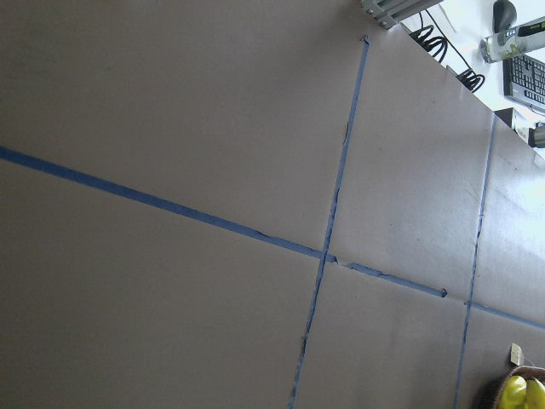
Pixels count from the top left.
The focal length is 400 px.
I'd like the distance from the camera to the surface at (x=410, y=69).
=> 66.0 centimeters
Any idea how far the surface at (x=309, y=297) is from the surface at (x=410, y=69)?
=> 41.8 centimeters
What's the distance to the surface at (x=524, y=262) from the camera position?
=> 89.5 centimeters
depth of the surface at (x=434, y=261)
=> 68.3 centimeters
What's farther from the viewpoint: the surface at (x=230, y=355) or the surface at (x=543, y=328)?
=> The surface at (x=543, y=328)
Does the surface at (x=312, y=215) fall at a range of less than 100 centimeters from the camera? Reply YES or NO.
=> YES
